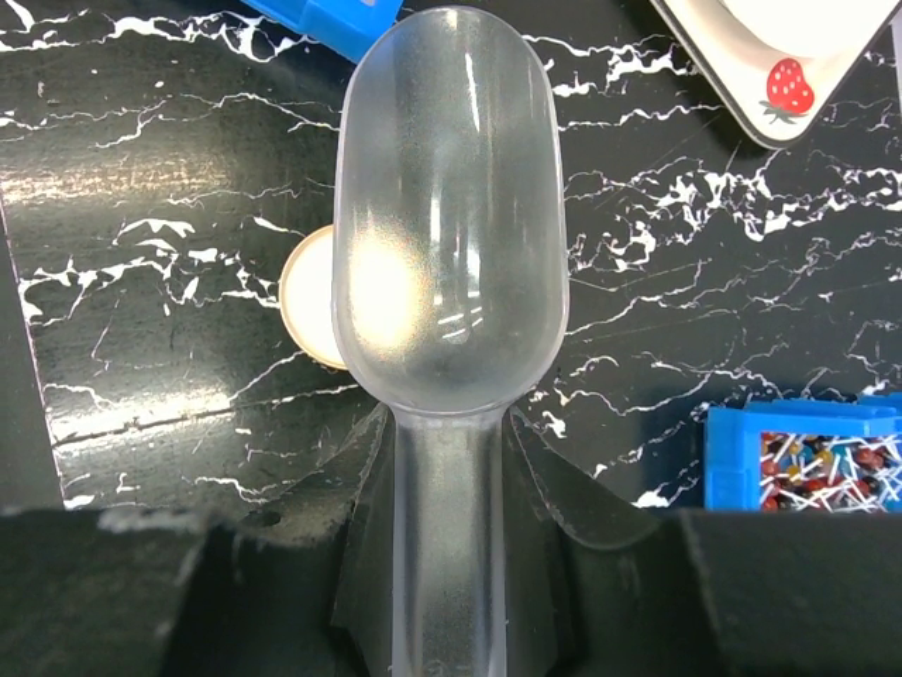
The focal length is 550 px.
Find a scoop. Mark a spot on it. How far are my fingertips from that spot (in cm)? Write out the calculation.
Where the fingertips would meet: pixel (450, 416), depth ≈ 14.9 cm
Scoop: pixel (448, 275), depth ≈ 13.6 cm
Forward = object depth - fingertip depth = 13.6 - 14.9 = -1.3 cm
Right of the fingertips ≈ 0.0 cm
Down from the fingertips ≈ -3.6 cm
Straight-line distance = sqrt(forward^2 + right^2 + down^2) = sqrt((-1.3)^2 + 0.0^2 + (-3.6)^2) = 3.8 cm
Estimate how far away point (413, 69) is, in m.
0.15
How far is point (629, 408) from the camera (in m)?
0.40
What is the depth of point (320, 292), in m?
0.32
